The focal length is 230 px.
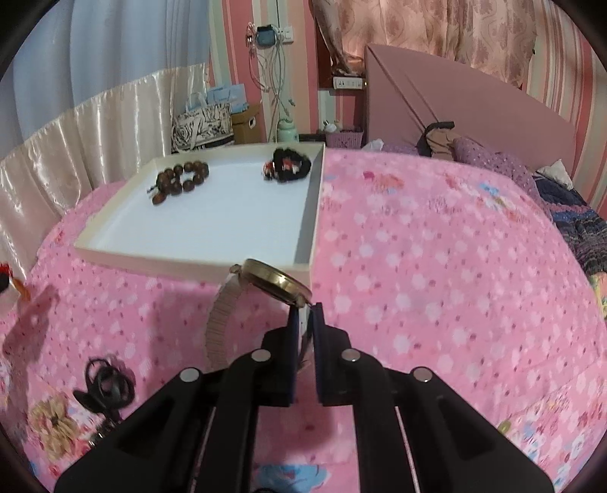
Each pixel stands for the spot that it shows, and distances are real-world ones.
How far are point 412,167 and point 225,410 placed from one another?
37.0cm

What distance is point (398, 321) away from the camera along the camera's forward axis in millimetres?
169

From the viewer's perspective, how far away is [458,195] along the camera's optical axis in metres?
0.266

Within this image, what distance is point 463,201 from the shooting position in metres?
0.256

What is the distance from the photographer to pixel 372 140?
103.4cm

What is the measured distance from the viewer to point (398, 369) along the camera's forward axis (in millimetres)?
142

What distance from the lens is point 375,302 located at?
18.4cm

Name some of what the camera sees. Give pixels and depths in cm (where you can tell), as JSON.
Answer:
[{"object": "gold wristwatch", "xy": [273, 281], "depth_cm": 11.0}, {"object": "beige flower clip", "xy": [53, 421]}, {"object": "brown bead bracelet", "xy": [180, 180]}, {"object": "pale metal band", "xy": [220, 322]}, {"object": "pink headboard", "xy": [455, 110], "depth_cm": 87.1}, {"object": "satin curtain", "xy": [95, 125]}]

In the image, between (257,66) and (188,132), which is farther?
(257,66)

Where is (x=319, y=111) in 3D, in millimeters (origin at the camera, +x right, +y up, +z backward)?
(80, 723, -1075)

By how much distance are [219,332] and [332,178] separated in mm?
254

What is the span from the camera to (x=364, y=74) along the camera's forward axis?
89.3 cm

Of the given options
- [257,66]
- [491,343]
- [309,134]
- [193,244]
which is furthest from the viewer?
[309,134]

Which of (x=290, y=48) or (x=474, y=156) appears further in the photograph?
(x=290, y=48)

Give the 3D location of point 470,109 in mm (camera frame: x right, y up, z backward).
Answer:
(903, 754, -849)

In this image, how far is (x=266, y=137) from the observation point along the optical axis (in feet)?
3.881

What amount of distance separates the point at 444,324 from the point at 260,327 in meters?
0.151

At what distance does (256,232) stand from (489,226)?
0.935ft
